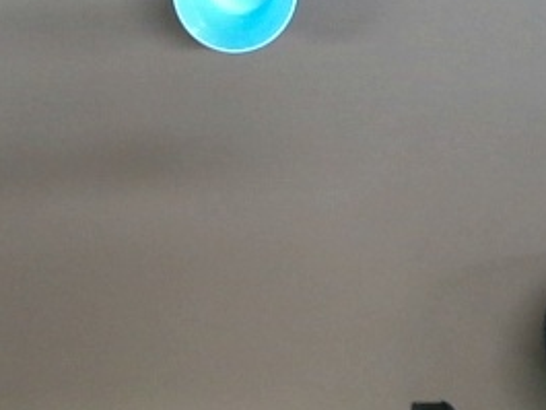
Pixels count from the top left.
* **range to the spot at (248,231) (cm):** 63.0
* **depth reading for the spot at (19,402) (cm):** 68.6
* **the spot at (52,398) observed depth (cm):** 68.5
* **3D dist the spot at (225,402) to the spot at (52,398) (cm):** 14.7
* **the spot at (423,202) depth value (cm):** 62.1
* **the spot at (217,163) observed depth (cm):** 60.9
